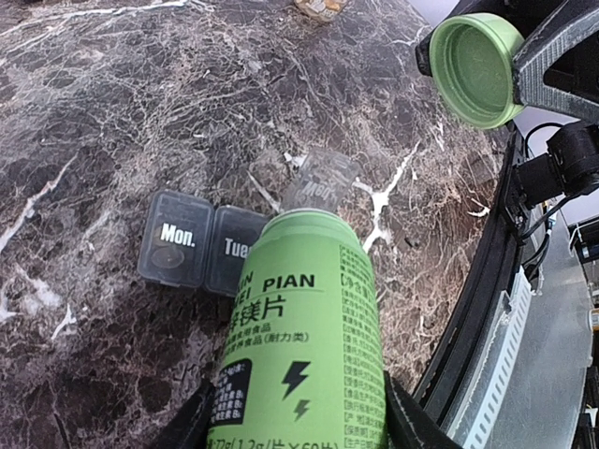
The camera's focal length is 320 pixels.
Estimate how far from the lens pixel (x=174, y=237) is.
12.7 centimeters
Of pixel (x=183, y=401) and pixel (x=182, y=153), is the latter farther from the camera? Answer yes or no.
yes
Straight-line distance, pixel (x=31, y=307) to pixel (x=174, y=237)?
7.6 centimeters
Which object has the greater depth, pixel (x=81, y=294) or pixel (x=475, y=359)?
pixel (x=475, y=359)
